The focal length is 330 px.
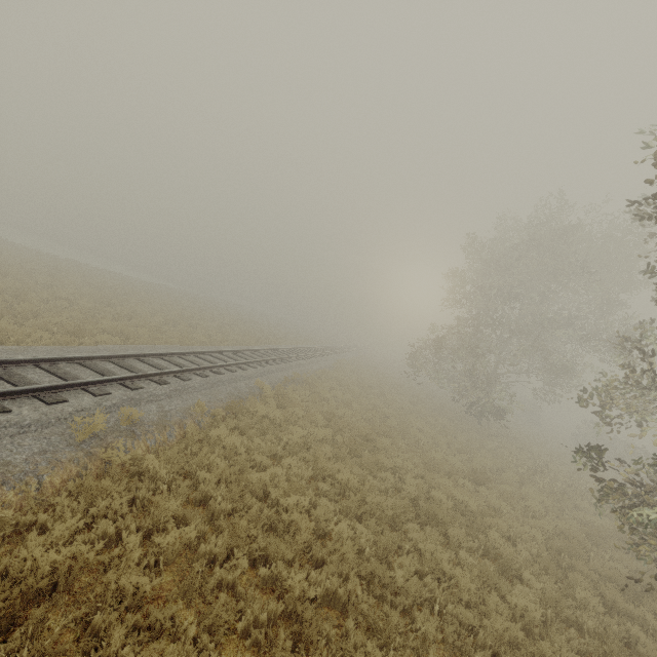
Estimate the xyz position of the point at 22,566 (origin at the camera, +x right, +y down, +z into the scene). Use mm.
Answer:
(-3697, 2867, 3963)

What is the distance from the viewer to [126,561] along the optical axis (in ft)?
15.6

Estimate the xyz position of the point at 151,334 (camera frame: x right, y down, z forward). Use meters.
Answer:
(-8.89, 0.28, 16.50)

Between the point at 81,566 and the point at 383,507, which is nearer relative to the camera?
the point at 81,566

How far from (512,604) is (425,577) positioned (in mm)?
1591

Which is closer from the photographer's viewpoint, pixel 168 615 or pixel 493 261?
pixel 168 615

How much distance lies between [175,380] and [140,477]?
4.54 meters

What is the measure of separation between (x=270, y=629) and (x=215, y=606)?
78cm

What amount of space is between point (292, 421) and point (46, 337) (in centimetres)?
883

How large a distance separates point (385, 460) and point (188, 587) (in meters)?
7.32

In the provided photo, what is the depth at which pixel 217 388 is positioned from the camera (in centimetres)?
1192

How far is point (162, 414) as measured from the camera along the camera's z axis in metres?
8.52

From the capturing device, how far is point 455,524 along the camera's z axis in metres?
8.44

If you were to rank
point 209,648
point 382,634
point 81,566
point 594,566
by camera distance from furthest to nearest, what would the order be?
point 594,566, point 382,634, point 81,566, point 209,648

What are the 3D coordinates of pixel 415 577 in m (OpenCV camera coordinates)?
(1.56, 4.46, 5.89)

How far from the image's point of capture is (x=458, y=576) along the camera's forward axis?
20.5 ft

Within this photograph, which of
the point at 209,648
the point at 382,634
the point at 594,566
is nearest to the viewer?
the point at 209,648

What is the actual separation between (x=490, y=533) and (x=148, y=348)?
13.6 meters

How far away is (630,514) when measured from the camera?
25.0 feet

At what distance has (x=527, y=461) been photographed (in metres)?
18.7

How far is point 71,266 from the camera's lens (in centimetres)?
3003
